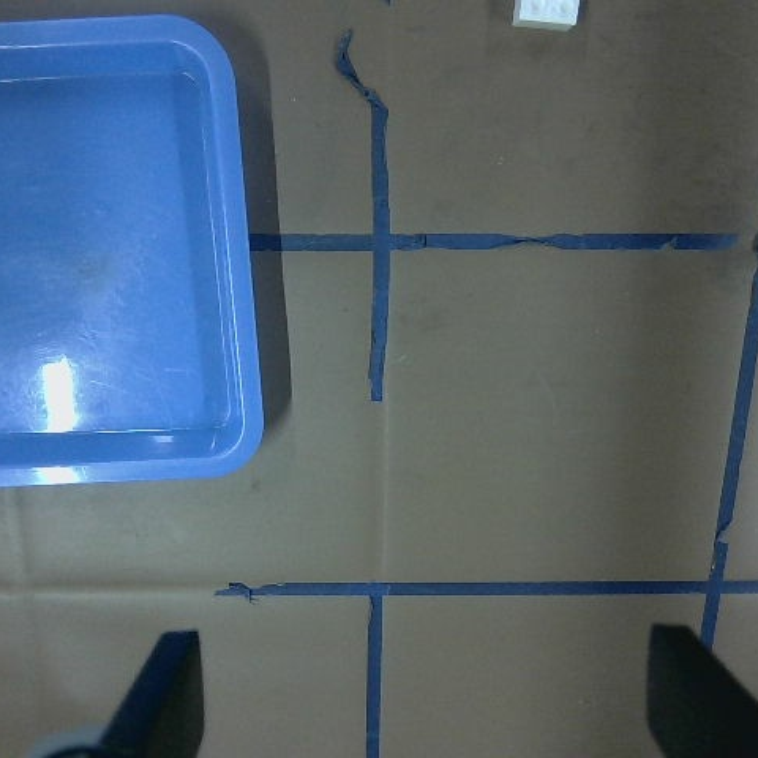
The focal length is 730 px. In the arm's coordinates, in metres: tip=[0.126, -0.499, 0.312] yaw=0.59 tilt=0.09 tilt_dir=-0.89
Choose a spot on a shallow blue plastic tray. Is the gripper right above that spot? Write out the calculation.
Shallow blue plastic tray: at (56, 303)
Where the gripper would land: (381, 369)
Gap right in the picture: about -0.202 m
Gap up in the picture: about 0.046 m
Picture right, in the arm's axes = (cos(yaw), sin(yaw)) = (cos(0.59), sin(0.59)) = (0.831, 0.556)
Picture up, in the arm's axes = (-sin(yaw), cos(yaw)) = (-0.556, 0.831)
Move = gap right * picture right + gap up * picture up = -0.202 * (0.831, 0.556) + 0.046 * (-0.556, 0.831) = (-0.193, -0.074) m
Target = tip + move = (0.126, -0.499) + (-0.193, -0.074) = (-0.067, -0.573) m
Length of the move = sqrt((-0.193)^2 + (-0.074)^2) = 0.207 m
Lined up (within 0.02 m)? 0.207 >= 0.02, so no
